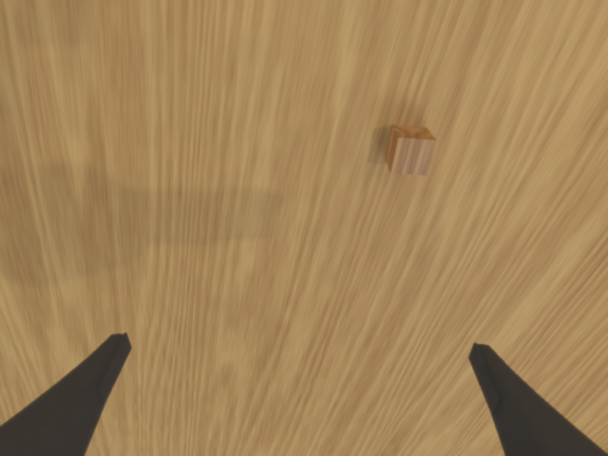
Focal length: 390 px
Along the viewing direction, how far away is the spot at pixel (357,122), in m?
0.222 m from the camera.
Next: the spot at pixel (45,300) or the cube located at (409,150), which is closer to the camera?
The nearer one is the cube located at (409,150).
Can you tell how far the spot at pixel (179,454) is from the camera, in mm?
424 mm or so.
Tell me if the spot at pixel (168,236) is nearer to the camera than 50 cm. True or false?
true
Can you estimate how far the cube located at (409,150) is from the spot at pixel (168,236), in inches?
Best guess: 6.5 in.
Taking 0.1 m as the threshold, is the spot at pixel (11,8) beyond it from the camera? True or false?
true
